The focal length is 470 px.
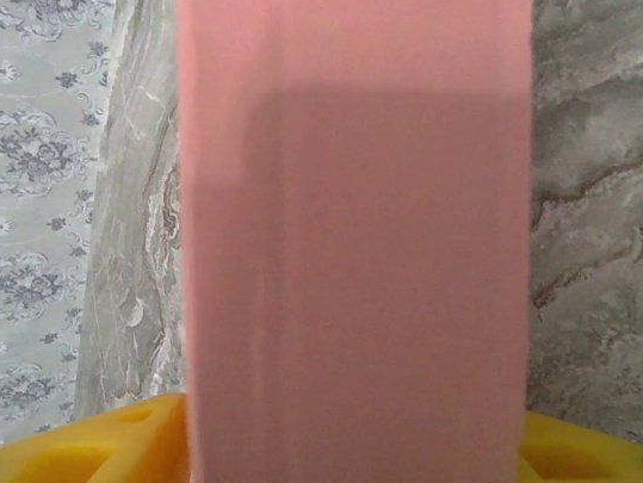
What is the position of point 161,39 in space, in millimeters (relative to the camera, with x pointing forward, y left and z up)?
(247, 86, 108)

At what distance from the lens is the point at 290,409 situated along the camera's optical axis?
0.06m

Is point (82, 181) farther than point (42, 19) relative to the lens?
Yes

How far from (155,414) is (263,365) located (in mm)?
31

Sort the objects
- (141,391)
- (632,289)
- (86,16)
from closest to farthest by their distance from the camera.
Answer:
(632,289) → (141,391) → (86,16)

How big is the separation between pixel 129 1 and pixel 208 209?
0.909 ft

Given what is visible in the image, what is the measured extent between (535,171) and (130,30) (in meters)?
0.26

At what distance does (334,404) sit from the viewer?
0.06 metres

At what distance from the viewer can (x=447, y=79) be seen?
0.193 ft

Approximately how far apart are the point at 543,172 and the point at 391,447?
0.07 meters

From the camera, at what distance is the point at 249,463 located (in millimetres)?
60

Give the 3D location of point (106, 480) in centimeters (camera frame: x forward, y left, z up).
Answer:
(5.9, 2.8, -3.1)

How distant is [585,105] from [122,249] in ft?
0.92

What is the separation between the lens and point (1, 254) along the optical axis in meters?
0.36

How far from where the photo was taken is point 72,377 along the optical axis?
44.8 centimetres

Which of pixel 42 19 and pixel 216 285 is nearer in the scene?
pixel 216 285

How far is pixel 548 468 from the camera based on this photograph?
0.232ft

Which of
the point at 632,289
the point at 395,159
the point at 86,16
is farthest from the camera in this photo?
the point at 86,16

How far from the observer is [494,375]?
2.36 inches

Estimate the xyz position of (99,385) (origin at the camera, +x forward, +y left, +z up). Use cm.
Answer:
(35.7, 17.3, -11.3)

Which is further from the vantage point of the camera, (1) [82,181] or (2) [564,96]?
(1) [82,181]

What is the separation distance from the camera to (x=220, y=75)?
59 millimetres
